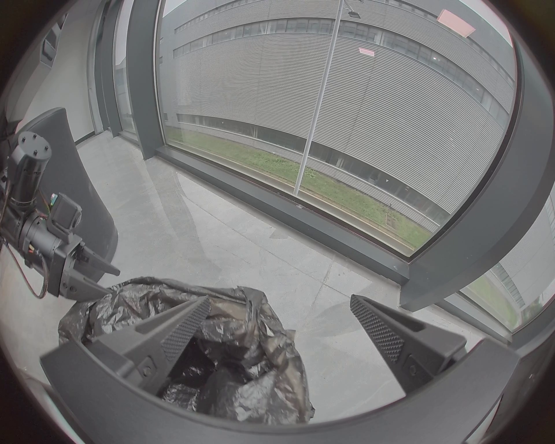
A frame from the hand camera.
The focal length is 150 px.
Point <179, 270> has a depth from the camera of 34 cm.
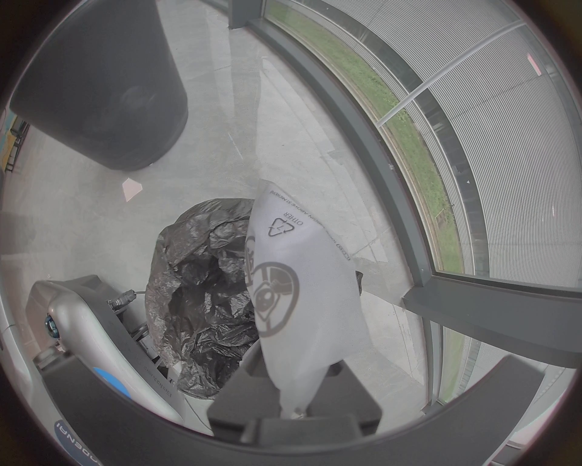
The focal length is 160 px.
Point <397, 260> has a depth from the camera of 47 cm.
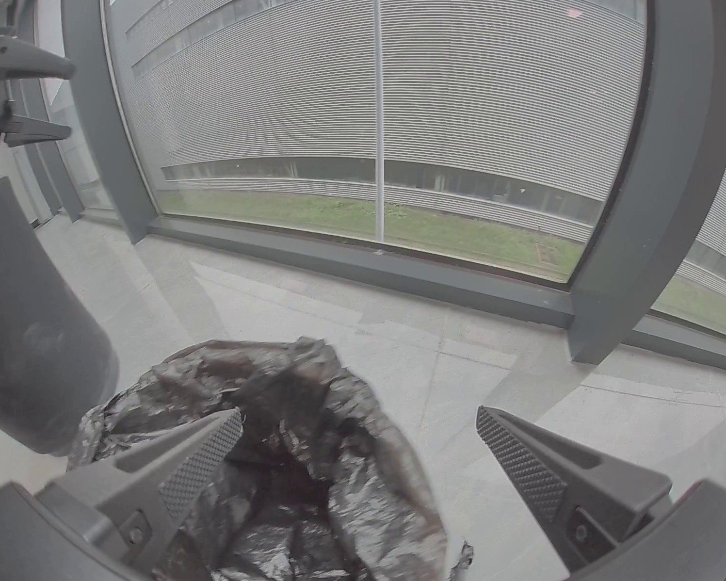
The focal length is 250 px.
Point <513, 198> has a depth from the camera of 40 cm.
